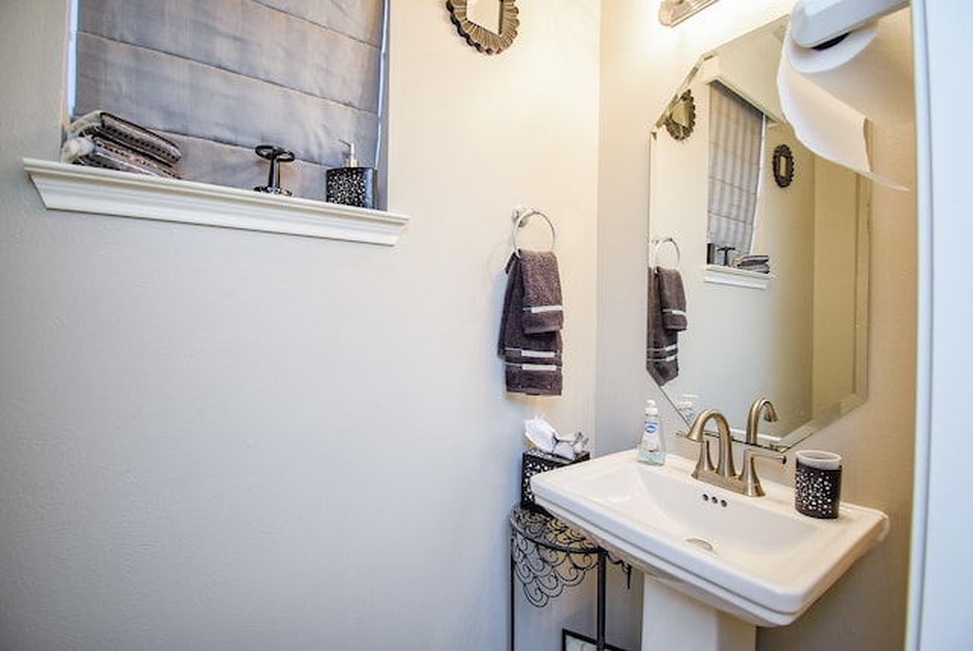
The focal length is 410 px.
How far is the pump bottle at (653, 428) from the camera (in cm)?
118.8
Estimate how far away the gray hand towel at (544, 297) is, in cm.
125.6
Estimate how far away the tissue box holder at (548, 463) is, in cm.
128.2
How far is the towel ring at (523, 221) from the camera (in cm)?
132.6
